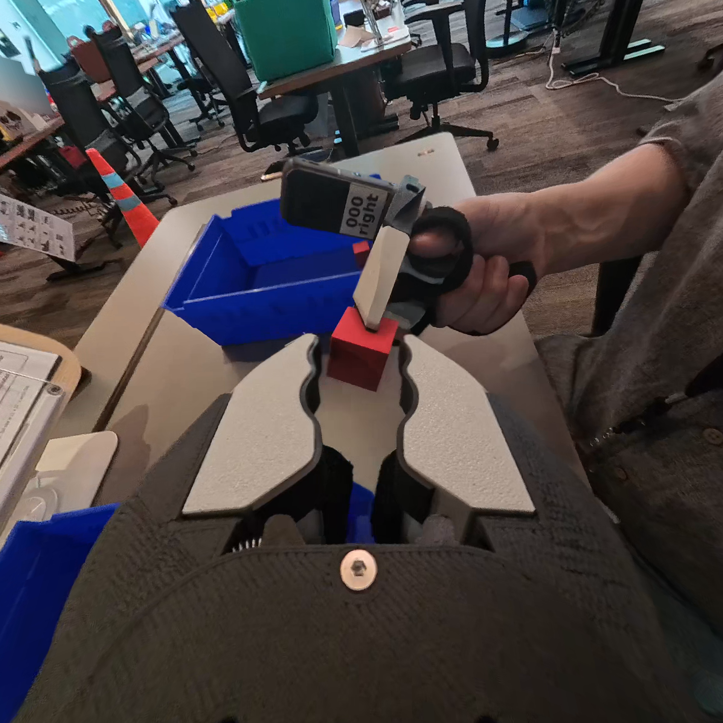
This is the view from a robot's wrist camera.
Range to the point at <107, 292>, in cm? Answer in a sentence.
Looking through the camera, the point at <107, 292> is about 218.2 cm away.

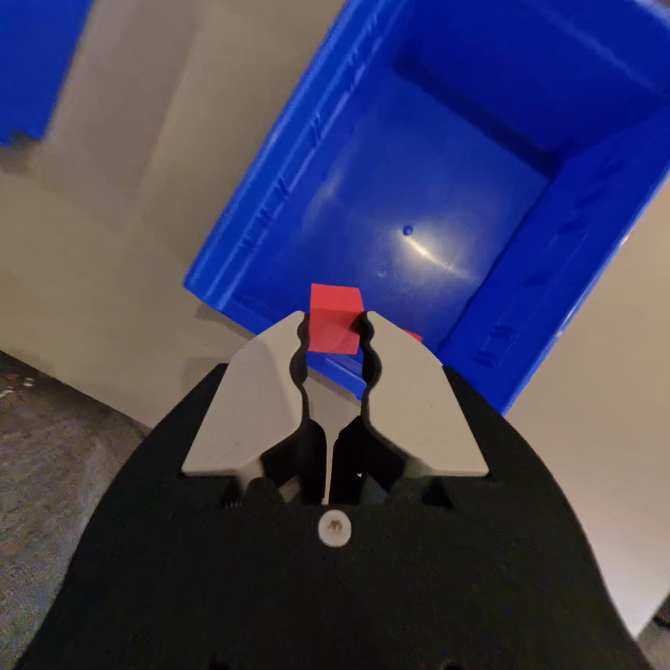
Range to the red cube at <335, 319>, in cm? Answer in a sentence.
Looking through the camera, the red cube at <335, 319> is about 13.2 cm away.

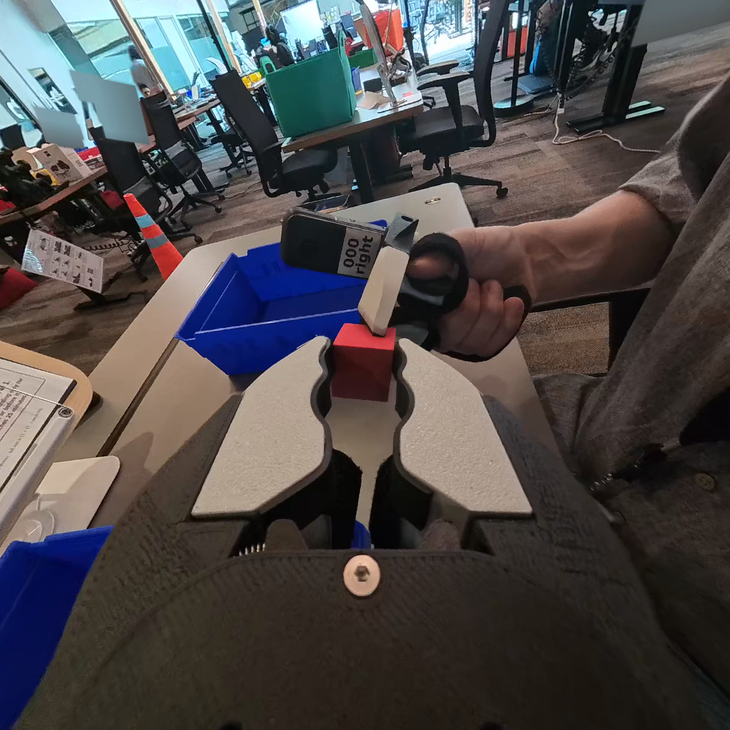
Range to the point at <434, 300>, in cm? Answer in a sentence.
Looking through the camera, the point at <434, 300> is about 17.8 cm away.

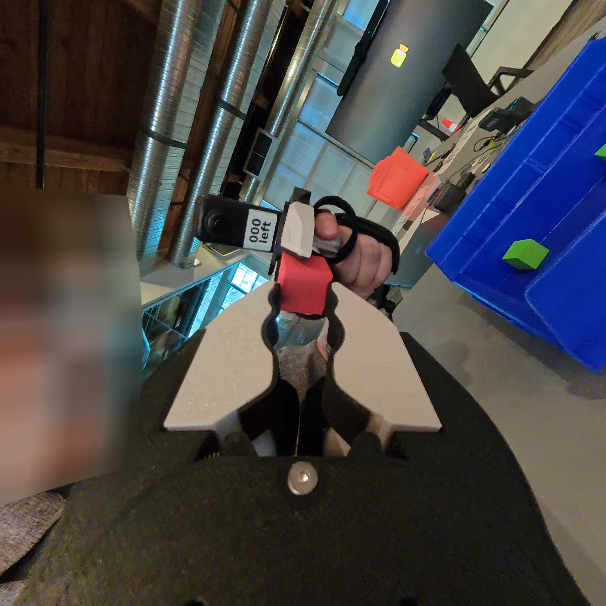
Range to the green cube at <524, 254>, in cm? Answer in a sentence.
Looking through the camera, the green cube at <524, 254> is about 28.5 cm away.

